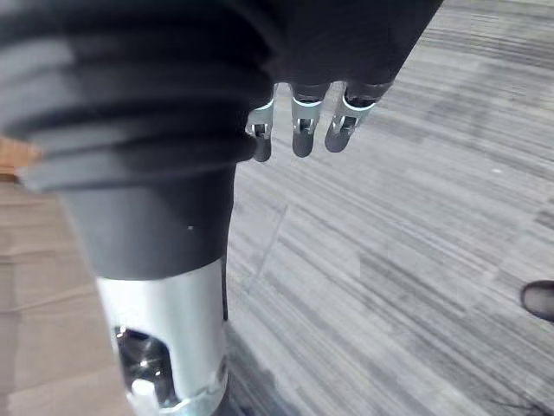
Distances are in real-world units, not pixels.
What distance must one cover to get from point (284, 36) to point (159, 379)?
0.279 feet

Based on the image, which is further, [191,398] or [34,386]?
[34,386]

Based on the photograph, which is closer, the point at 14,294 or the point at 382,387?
the point at 382,387

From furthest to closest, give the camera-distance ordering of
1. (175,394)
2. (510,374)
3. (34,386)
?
1. (34,386)
2. (510,374)
3. (175,394)

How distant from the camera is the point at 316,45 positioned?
69 millimetres

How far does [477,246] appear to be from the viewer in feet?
1.614

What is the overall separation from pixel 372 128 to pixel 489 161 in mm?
244

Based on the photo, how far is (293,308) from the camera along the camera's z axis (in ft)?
2.298

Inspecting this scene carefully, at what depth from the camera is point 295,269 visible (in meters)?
0.712

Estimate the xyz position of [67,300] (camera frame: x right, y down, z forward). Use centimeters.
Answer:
(-70.2, 28.5, 90.3)

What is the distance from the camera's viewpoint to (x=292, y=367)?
68.0cm

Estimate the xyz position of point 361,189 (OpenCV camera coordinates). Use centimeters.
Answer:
(22.0, -6.9, 63.1)

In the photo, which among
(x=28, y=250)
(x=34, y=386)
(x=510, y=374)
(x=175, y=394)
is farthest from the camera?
(x=28, y=250)

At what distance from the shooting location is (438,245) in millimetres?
528

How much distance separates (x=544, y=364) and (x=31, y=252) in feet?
5.050

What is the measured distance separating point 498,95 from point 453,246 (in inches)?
11.87

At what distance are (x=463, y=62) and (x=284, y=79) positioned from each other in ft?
2.179

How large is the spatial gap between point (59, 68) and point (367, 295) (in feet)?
2.104

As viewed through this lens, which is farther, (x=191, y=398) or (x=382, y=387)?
(x=382, y=387)

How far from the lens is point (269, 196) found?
31.51 inches

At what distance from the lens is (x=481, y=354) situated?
0.468 meters

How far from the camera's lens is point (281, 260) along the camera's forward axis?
742mm

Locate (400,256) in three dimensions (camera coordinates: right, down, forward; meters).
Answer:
(0.281, 0.083, 0.566)
